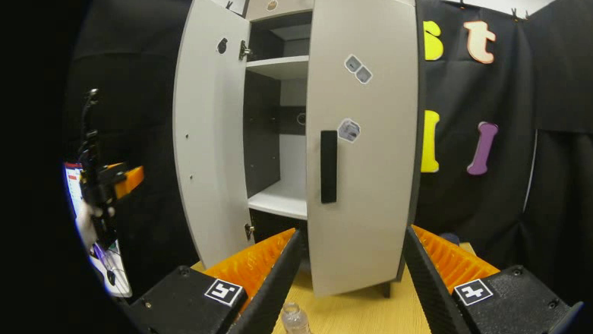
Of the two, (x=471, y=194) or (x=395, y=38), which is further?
(x=471, y=194)

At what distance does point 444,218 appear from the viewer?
96.4cm

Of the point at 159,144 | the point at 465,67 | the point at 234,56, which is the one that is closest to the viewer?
the point at 234,56

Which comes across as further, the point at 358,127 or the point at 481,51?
the point at 481,51

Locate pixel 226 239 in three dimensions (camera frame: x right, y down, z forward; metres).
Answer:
(-0.226, 0.250, 0.647)

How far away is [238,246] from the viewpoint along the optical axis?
703 millimetres

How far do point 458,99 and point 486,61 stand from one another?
0.971 feet

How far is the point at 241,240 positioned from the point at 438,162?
913 mm

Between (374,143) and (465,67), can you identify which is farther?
(465,67)

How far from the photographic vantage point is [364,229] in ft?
1.600

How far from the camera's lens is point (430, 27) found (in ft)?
2.463

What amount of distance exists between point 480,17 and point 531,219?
128.9cm

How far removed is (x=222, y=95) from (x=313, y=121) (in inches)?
12.50

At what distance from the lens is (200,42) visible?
0.433 meters

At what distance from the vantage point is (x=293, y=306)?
42.3cm

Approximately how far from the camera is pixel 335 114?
41.1 centimetres

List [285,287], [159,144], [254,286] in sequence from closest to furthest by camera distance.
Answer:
[254,286], [285,287], [159,144]

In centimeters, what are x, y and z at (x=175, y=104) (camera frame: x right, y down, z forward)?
(-28.2, -14.7, 43.7)

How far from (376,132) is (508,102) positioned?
0.913 m

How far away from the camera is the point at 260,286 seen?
9.2 cm

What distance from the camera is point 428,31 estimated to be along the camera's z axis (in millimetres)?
763

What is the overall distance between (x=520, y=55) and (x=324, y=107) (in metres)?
1.193

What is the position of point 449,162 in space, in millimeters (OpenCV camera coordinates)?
(701, -13, 894)
